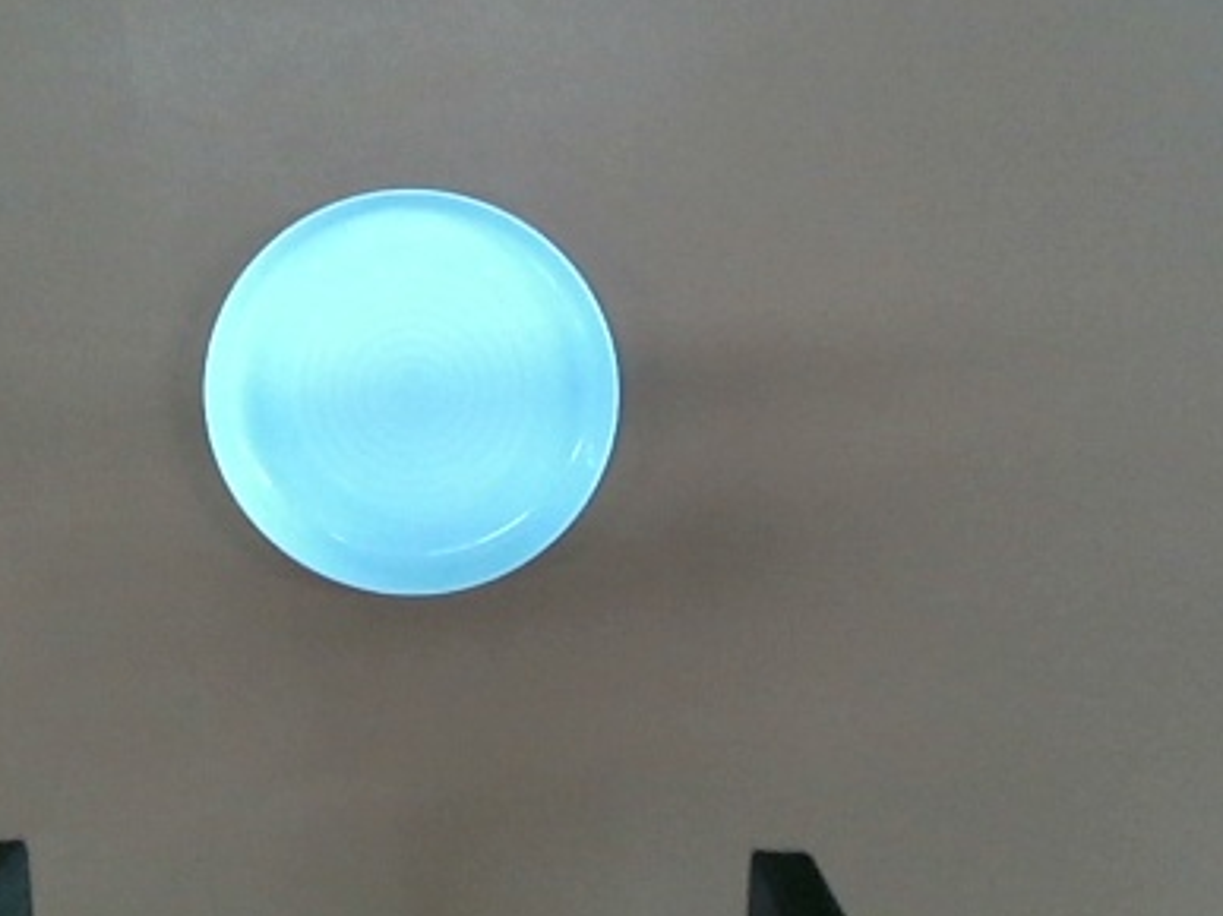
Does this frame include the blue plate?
yes
